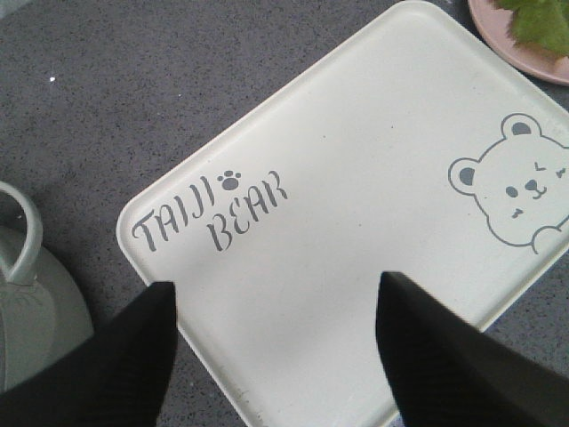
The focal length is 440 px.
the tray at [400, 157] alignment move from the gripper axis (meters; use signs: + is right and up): (0.118, -0.043)
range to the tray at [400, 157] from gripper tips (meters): 0.304
